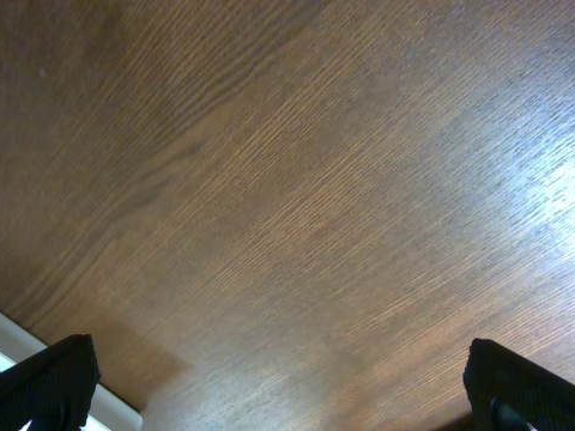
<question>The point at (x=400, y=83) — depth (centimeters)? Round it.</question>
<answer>23 cm</answer>
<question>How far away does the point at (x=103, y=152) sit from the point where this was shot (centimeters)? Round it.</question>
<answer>27 cm</answer>
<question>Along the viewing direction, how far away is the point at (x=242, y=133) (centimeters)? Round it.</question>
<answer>25 cm</answer>
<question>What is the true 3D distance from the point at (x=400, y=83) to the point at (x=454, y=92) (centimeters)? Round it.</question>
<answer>3 cm</answer>
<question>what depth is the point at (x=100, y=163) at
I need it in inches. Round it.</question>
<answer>11 in</answer>
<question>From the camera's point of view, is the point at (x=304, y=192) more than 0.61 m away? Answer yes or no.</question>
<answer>No</answer>
